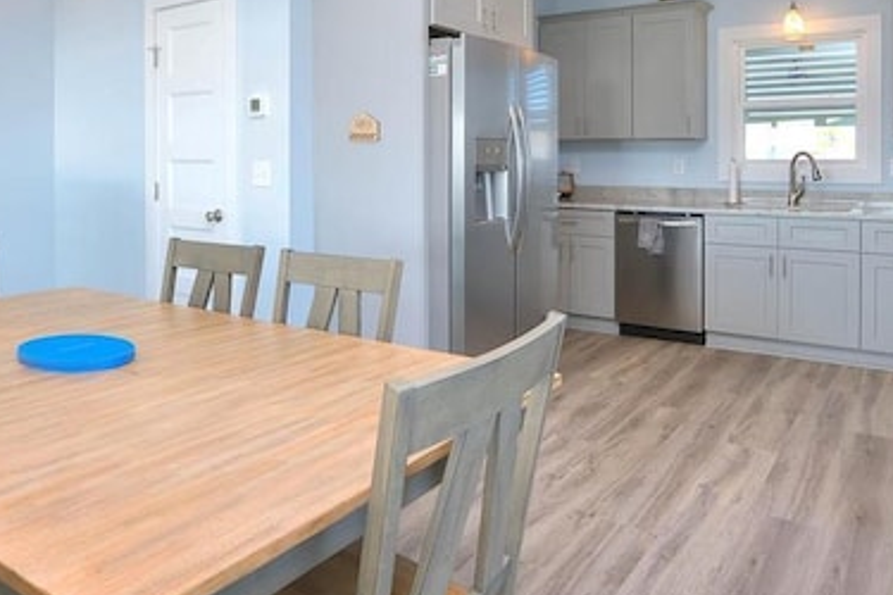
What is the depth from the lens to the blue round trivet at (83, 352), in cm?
161.4
